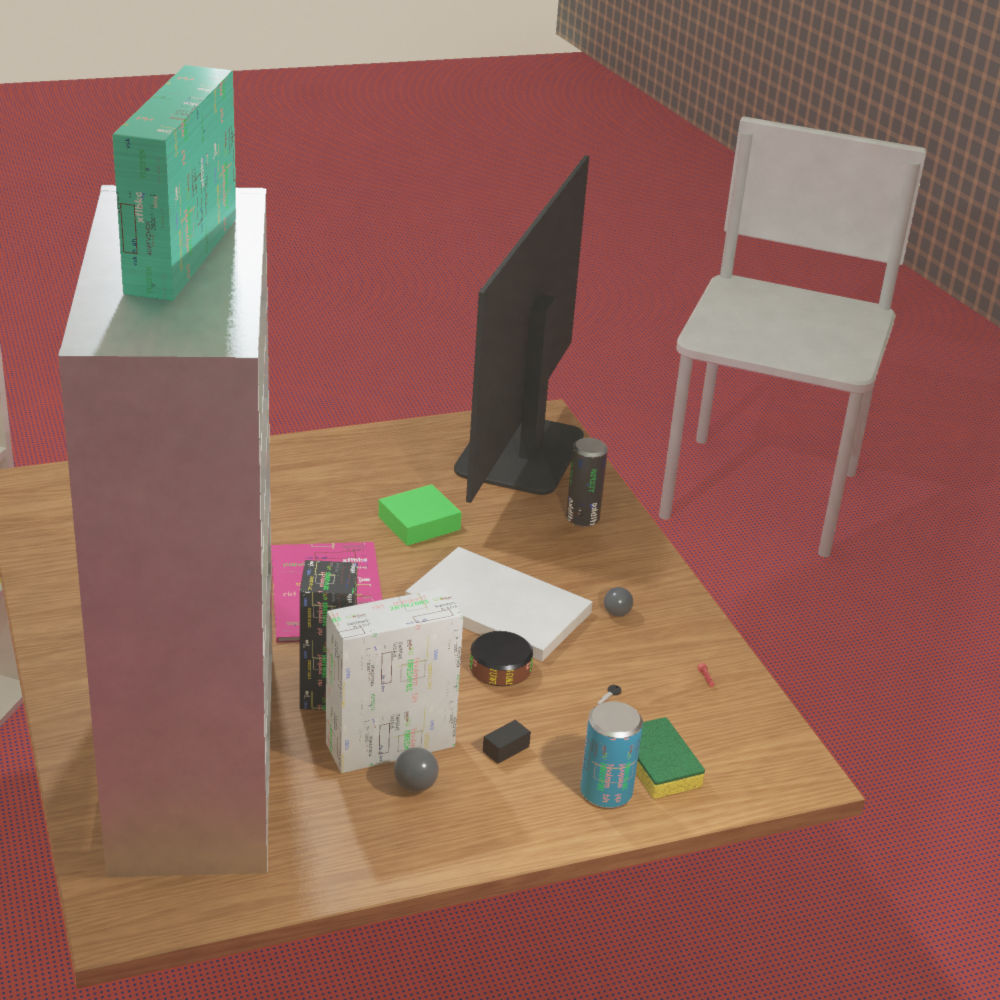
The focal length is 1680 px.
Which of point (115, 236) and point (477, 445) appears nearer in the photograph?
point (115, 236)

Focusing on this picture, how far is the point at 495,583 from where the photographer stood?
241.5cm

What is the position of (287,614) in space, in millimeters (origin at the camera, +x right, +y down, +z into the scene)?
(-297, 160, 2343)

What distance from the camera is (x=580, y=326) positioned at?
4.765m

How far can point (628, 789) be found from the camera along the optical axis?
6.761 feet

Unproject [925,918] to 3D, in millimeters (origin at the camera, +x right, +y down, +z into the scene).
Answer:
(744, 732, 2935)

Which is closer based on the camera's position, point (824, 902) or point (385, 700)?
point (385, 700)

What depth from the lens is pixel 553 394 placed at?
4.424 metres

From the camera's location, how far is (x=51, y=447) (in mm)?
4050

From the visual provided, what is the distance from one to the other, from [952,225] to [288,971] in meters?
3.261

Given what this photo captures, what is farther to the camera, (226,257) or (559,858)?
(559,858)

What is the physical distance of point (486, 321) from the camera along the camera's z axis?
7.717 ft

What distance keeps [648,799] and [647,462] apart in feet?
7.007

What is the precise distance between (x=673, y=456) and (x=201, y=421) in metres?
2.352

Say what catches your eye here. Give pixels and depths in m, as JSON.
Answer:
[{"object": "can", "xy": [611, 754], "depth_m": 2.017}]

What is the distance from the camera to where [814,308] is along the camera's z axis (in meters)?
3.902

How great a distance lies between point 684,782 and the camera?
2.091 metres

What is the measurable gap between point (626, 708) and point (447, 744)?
24.8cm
